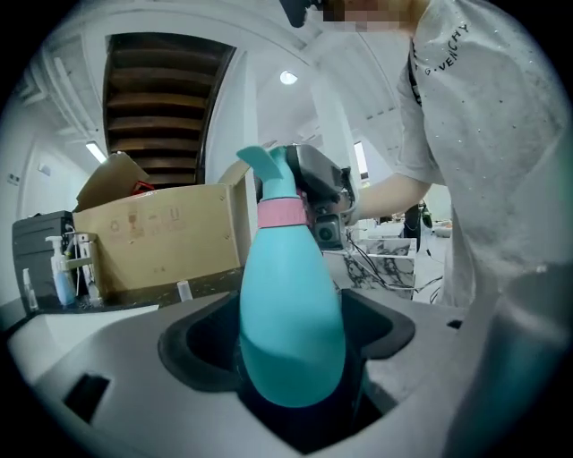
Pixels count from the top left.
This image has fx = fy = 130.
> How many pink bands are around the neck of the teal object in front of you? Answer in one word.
One
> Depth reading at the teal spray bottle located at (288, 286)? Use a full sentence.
Looking through the camera, the teal spray bottle located at (288, 286) is about 6.3 centimetres away.
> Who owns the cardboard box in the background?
I can't tell from the photo who owns the cardboard box.
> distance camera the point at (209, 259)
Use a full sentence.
From the look of it, the point at (209, 259) is 37.7 centimetres from the camera.
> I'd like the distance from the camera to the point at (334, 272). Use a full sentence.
The estimated depth of the point at (334, 272) from the camera is 69.2 centimetres.
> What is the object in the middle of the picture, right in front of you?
It is a teal bottle with a pink band around its neck.
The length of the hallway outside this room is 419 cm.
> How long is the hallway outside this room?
419 cm
